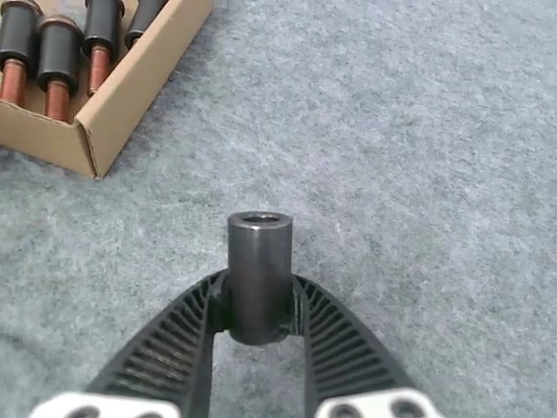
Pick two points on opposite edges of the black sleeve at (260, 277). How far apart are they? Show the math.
Physical size ~ 1.9 cm
Edge pixels: (229, 278), (292, 277)
Size in pixels = sqrt((292 - 229)**2 + (278 - 277)**2) = 63 px
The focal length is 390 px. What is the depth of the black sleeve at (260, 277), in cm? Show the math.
Depth = focal length * physical size / size in pixels = 390 * 1.9 / 63 = 11.8 cm
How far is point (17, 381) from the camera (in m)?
0.142
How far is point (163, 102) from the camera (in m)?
0.214
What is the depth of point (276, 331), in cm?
11.7
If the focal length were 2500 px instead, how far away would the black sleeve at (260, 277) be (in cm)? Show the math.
Depth = focal length * physical size / size in pixels = 2500 * 1.9 / 63 = 75.4 cm
